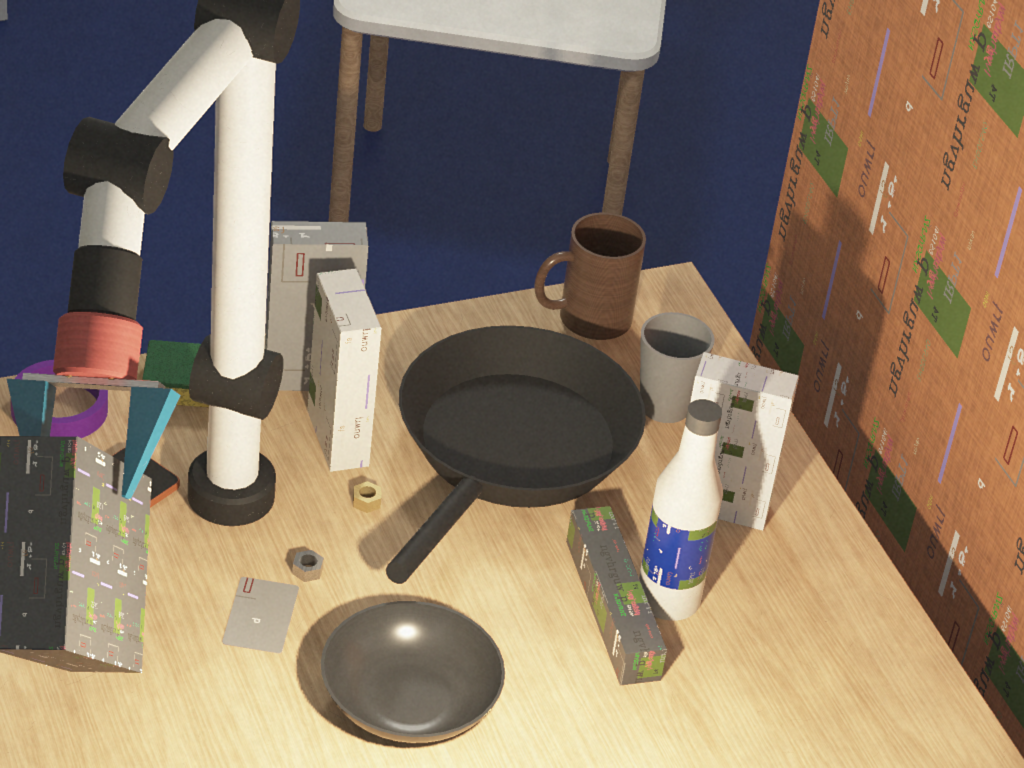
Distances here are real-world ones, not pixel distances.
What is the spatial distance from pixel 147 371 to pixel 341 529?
0.263 metres

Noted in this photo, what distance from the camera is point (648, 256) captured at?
4015 millimetres

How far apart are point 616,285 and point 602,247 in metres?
0.072

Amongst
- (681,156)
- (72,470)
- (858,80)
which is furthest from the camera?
(681,156)

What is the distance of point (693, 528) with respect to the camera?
240.9cm

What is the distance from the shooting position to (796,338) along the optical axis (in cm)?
291.4

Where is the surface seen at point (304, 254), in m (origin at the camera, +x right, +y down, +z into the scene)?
(-0.196, -0.122, 2.560)

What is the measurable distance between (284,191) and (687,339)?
147.1 centimetres

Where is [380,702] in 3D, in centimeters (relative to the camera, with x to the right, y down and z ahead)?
(-11.5, 27.8, 236.8)

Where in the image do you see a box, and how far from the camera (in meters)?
[747,432], 2.516 meters

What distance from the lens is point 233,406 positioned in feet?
7.977

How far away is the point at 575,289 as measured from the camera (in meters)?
2.751

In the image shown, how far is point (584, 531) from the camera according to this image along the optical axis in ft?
8.205

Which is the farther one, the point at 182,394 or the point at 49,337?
the point at 49,337

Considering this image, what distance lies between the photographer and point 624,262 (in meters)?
2.717

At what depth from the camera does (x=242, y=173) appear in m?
2.262

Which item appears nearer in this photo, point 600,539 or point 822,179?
point 600,539

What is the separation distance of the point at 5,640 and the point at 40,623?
1.12 inches

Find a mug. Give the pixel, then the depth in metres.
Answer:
(598, 276), 2.725 metres
